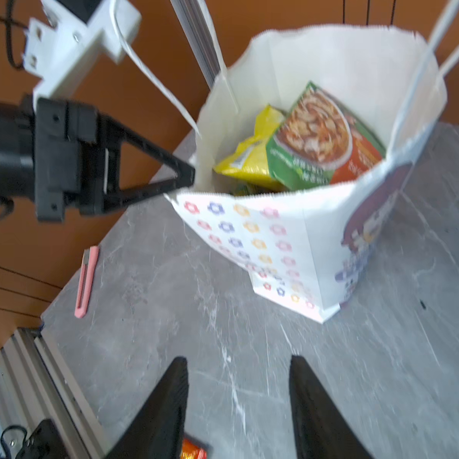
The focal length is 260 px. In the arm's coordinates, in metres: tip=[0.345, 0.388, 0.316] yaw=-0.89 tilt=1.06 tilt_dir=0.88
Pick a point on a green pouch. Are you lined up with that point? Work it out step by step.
Green pouch: pixel (321, 135)
Going straight down, the gripper lands at: (311, 386)
Gap right in the picture ≈ 0.057 m
Gap up in the picture ≈ 0.186 m
Picture right, in the arm's axes = (cos(yaw), sin(yaw)) = (cos(-0.89), sin(-0.89)) = (0.629, -0.777)
Picture up, in the arm's axes = (-sin(yaw), cos(yaw)) = (0.777, 0.629)
Move = gap right * picture right + gap up * picture up = 0.057 * (0.629, -0.777) + 0.186 * (0.777, 0.629) = (0.180, 0.073) m
Goal = tip + move = (0.345, 0.388) + (0.180, 0.073) = (0.525, 0.461) m
Distance to move = sqrt(0.180^2 + 0.073^2) = 0.194 m
Lined up (within 0.02 m)? 0.194 >= 0.02, so no
